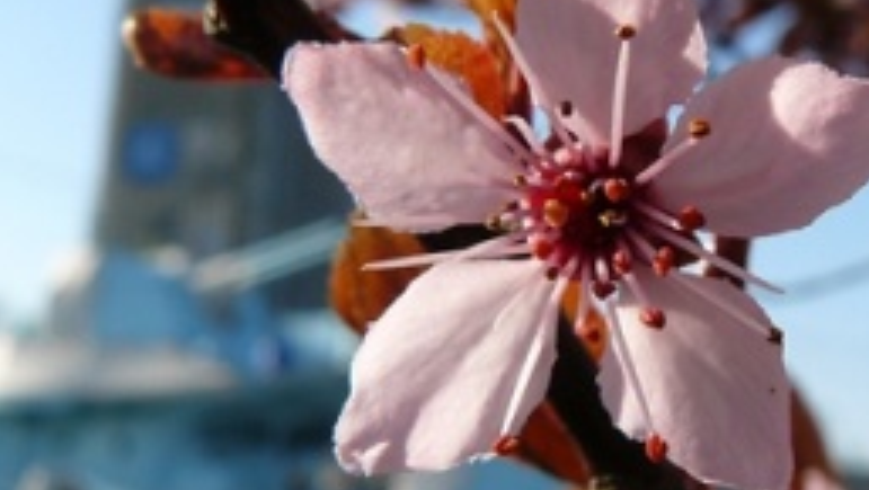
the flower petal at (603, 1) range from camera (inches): 3.5
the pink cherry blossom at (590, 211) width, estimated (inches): 0.9
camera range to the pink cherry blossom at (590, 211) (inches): 3.7
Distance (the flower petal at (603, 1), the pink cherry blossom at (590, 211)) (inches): 0.4
